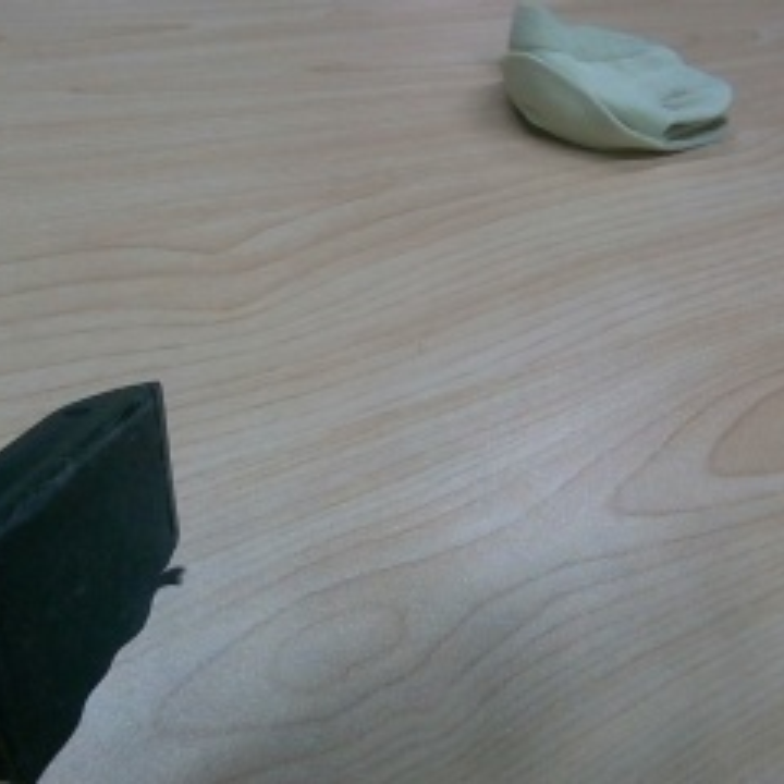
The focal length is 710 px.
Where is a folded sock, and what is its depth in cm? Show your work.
Pixel: (619, 86)
Opposite edges: (504, 57), (721, 127)
Apparent span = √((721 − 504)² + (127 − 57)²) = 228 px
Actual span ≈ 9.2 cm
Depth = focal length × actual span / apparent span = 710 × 9.2 / 228 = 28.6 cm
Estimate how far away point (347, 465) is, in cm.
15.4
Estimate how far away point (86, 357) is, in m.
0.17
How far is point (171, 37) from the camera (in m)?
0.30
